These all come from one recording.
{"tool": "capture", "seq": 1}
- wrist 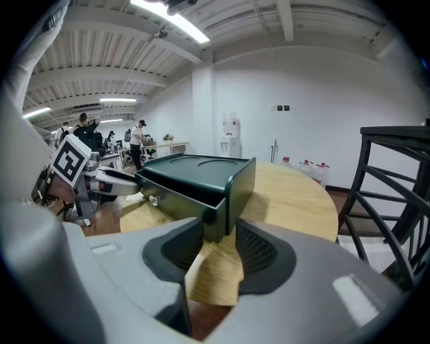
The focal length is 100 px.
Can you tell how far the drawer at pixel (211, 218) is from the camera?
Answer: 0.10 m, roughly.
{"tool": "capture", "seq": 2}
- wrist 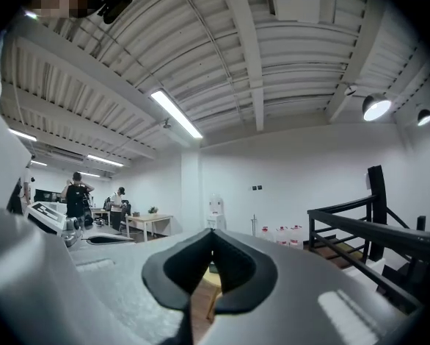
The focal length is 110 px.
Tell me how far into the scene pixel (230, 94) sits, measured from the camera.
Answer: The depth is 1.32 m.
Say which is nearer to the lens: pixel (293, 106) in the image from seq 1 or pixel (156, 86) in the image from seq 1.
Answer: Pixel (293, 106) in the image from seq 1 is nearer the lens.
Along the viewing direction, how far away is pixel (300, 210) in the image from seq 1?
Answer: Close to 0.15 m.
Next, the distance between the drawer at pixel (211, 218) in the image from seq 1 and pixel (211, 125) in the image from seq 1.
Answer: approx 2.02 m
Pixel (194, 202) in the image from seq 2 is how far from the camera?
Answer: 2.40 m or so.
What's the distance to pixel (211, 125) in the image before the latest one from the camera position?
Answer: Roughly 1.86 m.
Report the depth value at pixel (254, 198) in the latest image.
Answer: 2.17 m, roughly.
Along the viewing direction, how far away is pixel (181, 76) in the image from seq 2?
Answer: It's about 1.29 m away.
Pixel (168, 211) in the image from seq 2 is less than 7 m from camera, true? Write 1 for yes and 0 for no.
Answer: 1
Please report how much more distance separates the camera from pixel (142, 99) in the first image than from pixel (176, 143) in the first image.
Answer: Close to 0.60 m.
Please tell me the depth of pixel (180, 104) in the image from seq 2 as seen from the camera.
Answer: Roughly 1.78 m.
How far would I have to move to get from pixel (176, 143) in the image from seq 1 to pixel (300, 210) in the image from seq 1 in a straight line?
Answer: approx 2.62 m
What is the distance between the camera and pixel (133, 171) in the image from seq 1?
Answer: 2.67 m from the camera.
